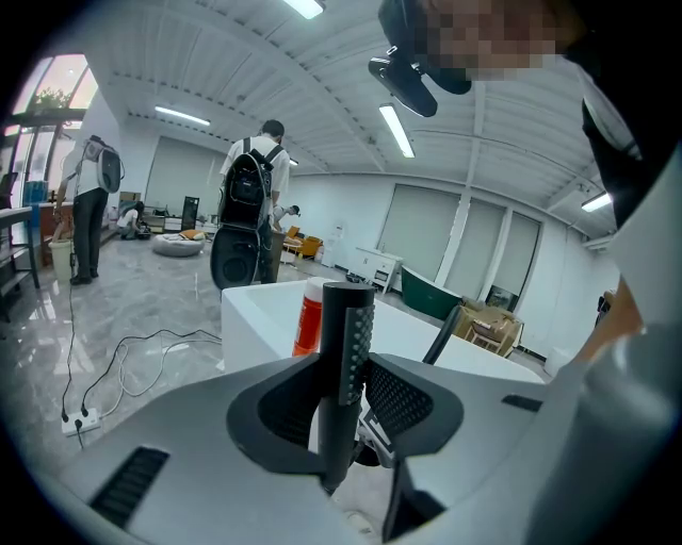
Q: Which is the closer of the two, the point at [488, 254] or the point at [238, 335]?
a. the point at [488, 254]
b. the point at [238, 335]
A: b. the point at [238, 335]
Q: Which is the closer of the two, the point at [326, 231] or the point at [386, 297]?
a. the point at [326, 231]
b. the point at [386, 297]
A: b. the point at [386, 297]
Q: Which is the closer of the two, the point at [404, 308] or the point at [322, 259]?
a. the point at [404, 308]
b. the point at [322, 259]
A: a. the point at [404, 308]
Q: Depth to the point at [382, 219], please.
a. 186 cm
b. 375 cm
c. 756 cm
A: b. 375 cm
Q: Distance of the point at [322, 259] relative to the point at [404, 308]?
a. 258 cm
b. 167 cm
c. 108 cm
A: a. 258 cm
